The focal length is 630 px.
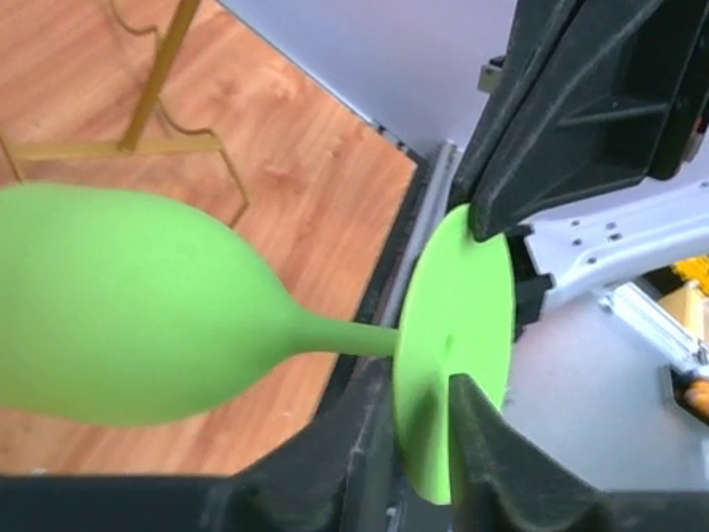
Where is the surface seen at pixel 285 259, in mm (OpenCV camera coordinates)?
(-58, -5, 545)

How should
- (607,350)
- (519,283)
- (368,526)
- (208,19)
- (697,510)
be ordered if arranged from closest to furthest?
(697,510)
(368,526)
(519,283)
(208,19)
(607,350)

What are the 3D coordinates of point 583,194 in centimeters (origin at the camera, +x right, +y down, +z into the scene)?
(6.7, -2.1, 17.9)

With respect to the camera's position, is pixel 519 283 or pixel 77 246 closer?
pixel 77 246

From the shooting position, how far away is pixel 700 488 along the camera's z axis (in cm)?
72.1

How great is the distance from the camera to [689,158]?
0.629 feet

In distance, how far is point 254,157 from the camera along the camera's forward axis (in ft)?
1.93

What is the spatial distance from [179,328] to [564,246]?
0.37 metres

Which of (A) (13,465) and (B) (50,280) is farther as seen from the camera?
(A) (13,465)

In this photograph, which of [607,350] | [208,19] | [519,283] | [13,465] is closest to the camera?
[13,465]

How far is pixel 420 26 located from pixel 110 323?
2.066 ft

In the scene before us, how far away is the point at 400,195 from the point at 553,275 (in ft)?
0.85

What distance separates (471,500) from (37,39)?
0.56 m

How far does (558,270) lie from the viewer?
46.3cm

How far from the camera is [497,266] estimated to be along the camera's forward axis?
0.17m

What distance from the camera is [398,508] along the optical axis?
0.47m

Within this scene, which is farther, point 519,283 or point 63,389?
point 519,283

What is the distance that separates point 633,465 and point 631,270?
31.0 centimetres

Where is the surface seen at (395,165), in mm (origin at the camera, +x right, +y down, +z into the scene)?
(47, -112, 704)

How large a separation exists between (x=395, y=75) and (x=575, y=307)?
36.1 cm

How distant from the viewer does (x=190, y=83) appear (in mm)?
590

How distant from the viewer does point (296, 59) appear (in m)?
0.78

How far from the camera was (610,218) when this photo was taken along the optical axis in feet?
1.57
